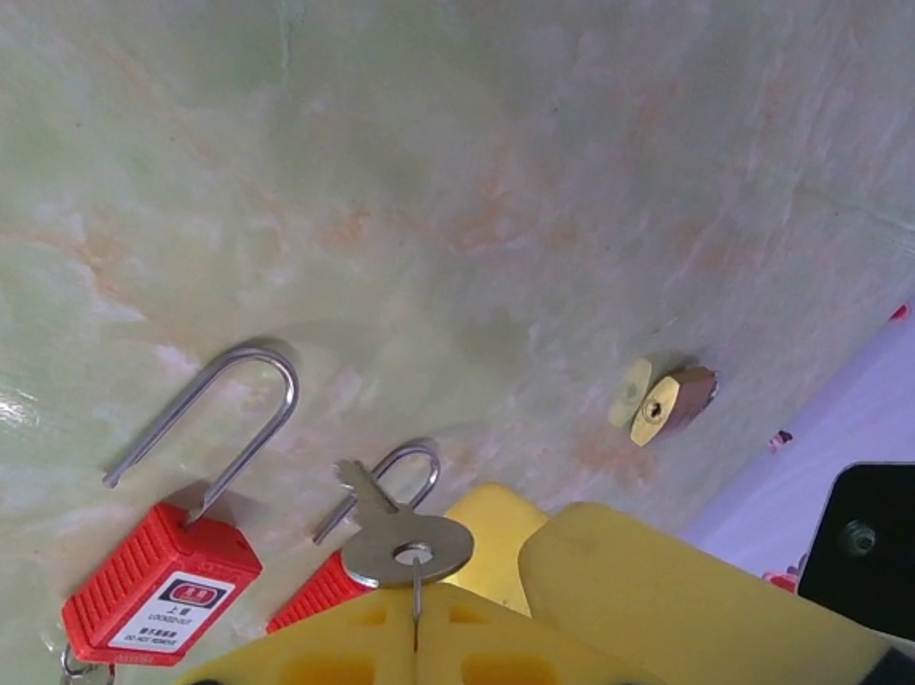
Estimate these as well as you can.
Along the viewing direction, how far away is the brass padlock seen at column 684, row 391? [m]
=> It's roughly 0.349 metres from the lens.
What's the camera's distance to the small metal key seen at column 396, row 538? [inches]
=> I'd estimate 3.7 inches.
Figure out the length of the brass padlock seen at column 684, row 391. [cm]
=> Roughly 6.1 centimetres.
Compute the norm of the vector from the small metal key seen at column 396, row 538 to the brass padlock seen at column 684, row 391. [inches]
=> Roughly 11.8 inches in a straight line.
